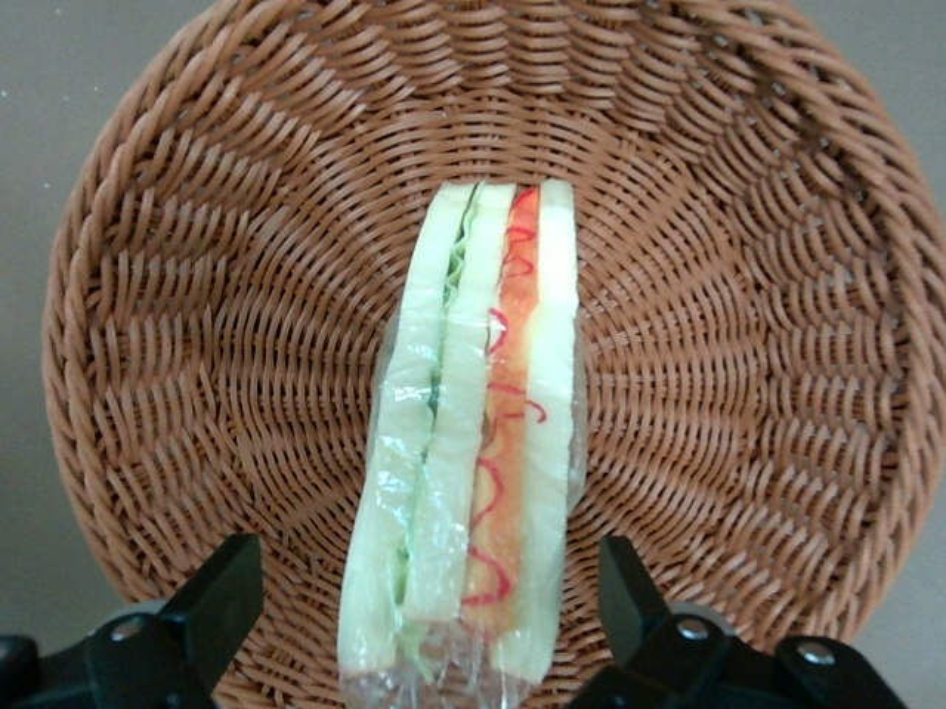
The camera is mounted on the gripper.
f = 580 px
Question: left shift needed to align gripper with the sandwich seen at (470, 443)? (yes/no)
Answer: No

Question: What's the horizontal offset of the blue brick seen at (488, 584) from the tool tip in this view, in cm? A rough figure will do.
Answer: I don't see a blue brick.

